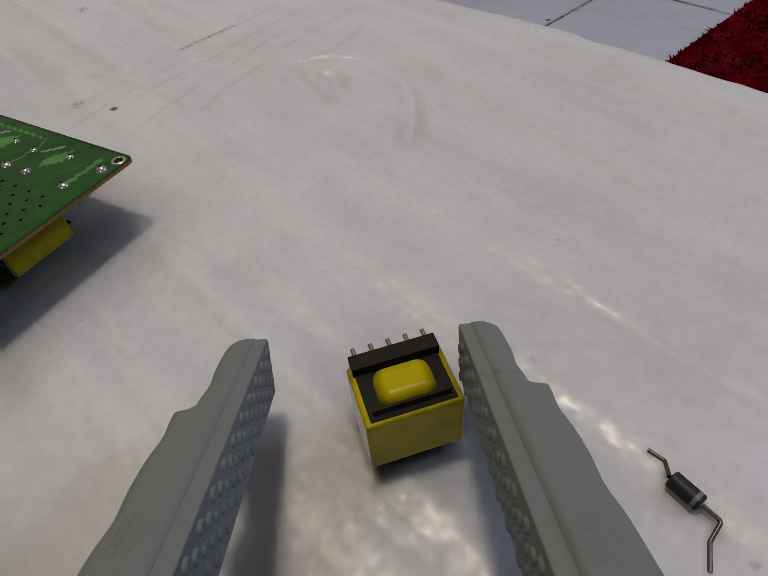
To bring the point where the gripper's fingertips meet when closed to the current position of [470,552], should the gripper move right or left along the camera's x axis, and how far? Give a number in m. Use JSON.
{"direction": "right", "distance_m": 0.027}

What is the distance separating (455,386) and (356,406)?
27 millimetres

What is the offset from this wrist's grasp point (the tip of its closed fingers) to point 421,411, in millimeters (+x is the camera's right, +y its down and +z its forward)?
(15, 12, -15)

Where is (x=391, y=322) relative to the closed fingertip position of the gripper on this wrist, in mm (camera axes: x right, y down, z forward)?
(8, -8, 38)

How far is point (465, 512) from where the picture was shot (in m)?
0.158

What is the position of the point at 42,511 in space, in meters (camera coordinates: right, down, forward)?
(-0.095, 0.062, 0.166)

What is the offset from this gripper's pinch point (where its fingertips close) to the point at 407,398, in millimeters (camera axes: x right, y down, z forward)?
(11, 9, -14)

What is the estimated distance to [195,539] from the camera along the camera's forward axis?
0.311ft

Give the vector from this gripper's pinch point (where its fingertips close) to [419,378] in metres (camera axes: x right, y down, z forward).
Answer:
(0.014, 0.004, -0.012)

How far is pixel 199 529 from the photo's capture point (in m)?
0.096

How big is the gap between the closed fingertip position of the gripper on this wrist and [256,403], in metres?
0.037

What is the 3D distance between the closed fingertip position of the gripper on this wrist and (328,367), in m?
0.030

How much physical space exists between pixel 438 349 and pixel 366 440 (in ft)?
0.102

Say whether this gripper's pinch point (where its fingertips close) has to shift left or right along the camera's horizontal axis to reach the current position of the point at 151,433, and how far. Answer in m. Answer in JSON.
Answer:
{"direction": "left", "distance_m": 0.066}

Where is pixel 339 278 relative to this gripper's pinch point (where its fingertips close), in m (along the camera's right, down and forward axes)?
(-0.011, -0.023, 0.054)

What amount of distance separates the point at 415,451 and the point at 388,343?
0.031 metres

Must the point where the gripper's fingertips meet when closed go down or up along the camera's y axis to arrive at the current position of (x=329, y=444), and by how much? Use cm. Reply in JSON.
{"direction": "down", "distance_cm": 2.6}

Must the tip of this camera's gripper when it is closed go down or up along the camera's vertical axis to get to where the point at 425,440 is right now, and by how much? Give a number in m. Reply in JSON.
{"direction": "down", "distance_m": 0.022}

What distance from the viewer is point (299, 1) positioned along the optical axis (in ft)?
1.335

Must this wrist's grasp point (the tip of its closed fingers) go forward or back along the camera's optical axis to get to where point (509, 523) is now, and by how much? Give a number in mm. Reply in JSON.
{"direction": "back", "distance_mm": 59}
